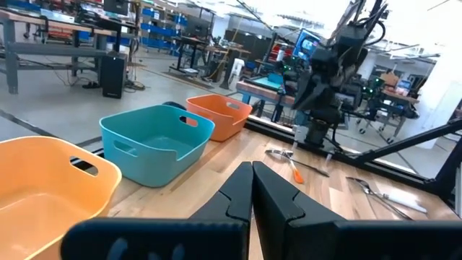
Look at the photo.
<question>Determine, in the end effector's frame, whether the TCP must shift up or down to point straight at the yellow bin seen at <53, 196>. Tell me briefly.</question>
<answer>It's down in the gripper's frame.</answer>
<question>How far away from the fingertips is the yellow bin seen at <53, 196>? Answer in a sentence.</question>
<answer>Right now, the yellow bin seen at <53, 196> is 31 cm from the gripper tips.</answer>
